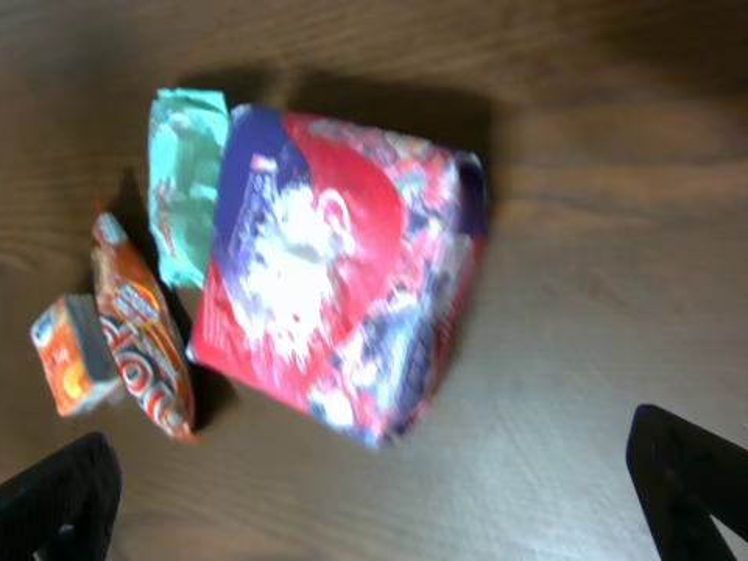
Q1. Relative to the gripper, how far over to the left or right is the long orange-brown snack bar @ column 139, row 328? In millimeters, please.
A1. 141 millimeters to the left.

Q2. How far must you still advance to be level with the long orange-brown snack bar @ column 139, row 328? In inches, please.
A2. 8.1 inches.

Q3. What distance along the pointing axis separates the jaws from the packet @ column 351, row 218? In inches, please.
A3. 4.6 inches.

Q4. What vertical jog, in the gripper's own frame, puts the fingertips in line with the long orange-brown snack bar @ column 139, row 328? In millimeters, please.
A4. 91 millimeters down.

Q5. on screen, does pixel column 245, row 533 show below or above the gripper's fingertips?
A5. Below.

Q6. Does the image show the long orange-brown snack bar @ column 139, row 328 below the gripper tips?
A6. No.

